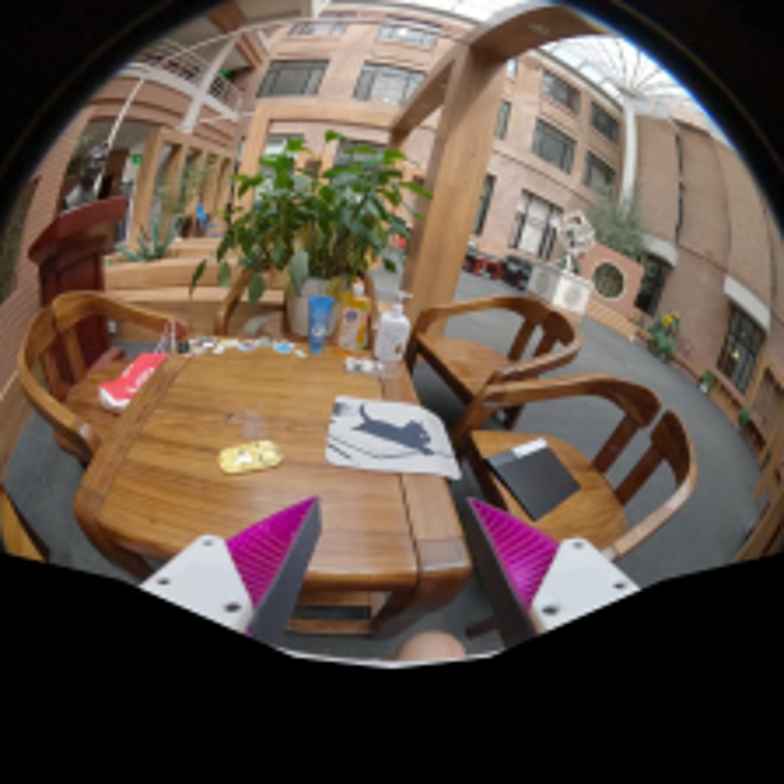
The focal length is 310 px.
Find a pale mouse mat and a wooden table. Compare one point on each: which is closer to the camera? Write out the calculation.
Pale mouse mat: pixel (386, 439), depth ≈ 59.1 cm
Wooden table: pixel (211, 491), depth ≈ 39.5 cm
Compare the depths: 39.5 < 59.1
Closer to the camera: wooden table
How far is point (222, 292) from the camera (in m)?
1.719
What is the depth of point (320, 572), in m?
0.338
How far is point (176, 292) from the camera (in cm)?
161.0
